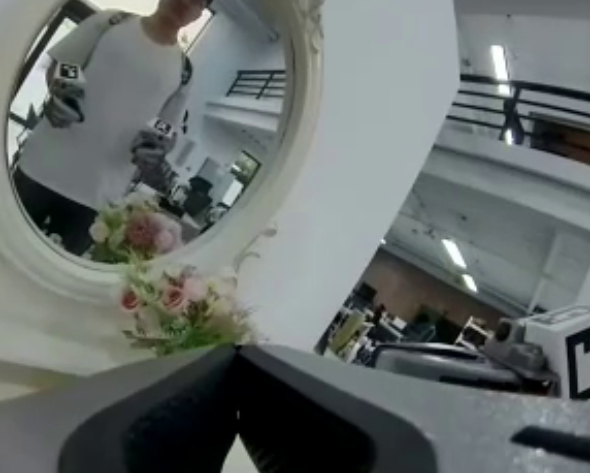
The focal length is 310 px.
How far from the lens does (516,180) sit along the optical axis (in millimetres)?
2420

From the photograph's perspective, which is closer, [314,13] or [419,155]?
[314,13]

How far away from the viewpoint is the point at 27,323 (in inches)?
13.66

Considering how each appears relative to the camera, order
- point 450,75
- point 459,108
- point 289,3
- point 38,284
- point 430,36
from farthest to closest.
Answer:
point 459,108 > point 450,75 > point 430,36 > point 289,3 > point 38,284

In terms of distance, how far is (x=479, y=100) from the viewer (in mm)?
3033

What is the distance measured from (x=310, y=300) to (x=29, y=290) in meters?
0.688

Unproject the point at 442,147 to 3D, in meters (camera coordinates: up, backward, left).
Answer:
(0.793, -2.803, -1.402)

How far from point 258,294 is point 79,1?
0.630m

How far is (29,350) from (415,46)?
107.4cm

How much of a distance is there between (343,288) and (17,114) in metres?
0.953

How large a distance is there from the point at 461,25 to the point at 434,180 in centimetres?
232.8

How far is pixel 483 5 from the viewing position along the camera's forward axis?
316.2 centimetres

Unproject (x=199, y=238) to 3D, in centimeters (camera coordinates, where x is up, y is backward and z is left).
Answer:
(-0.6, -56.5, 17.8)

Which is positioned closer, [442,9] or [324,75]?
[324,75]

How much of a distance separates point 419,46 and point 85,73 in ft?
2.823

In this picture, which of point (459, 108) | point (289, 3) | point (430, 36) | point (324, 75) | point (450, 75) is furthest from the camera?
point (459, 108)

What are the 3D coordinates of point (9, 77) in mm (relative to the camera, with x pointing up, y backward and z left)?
(184, -239, 331)

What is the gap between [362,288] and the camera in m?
6.401

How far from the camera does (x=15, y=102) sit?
267 millimetres

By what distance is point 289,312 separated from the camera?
0.829 metres

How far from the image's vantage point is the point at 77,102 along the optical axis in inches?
13.32

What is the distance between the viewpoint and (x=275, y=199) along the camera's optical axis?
58.2cm
